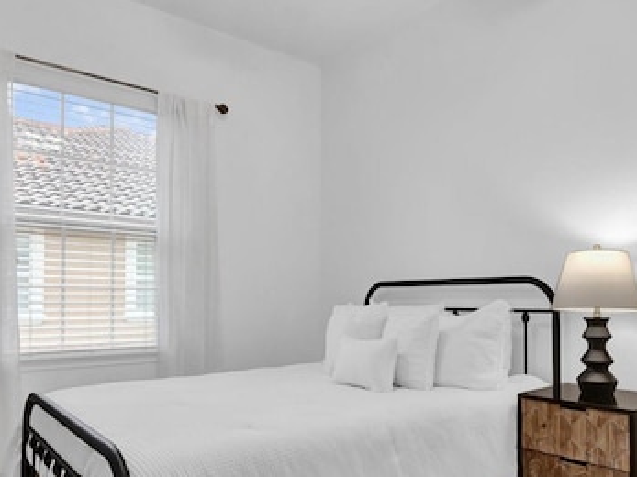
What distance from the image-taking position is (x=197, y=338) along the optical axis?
3747 millimetres

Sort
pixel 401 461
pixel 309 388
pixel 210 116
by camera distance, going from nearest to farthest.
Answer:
pixel 401 461
pixel 309 388
pixel 210 116

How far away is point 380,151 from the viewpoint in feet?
13.4

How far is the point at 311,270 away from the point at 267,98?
1339 mm

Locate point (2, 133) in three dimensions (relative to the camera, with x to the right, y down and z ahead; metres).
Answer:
(-1.68, -0.55, 3.27)

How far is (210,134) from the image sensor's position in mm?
4015

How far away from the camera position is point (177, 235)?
3774 millimetres

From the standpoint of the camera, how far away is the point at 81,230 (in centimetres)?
356

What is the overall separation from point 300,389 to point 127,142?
2.09 meters

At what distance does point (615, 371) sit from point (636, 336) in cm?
20

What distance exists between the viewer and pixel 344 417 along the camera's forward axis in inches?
78.9

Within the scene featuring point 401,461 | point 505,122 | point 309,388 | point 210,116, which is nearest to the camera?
point 401,461

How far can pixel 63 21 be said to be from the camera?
3.61 meters

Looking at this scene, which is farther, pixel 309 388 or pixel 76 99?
pixel 76 99

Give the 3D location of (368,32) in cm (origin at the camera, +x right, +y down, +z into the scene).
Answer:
(37, -143, 414)

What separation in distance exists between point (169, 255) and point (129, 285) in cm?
31

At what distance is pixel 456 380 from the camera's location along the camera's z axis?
2.63 meters

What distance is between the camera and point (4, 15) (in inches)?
135

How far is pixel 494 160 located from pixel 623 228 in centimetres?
88

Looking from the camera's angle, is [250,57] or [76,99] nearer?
[76,99]

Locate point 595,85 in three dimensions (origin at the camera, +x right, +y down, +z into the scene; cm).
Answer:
(138, -75, 278)

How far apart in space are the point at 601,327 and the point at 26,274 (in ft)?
10.1
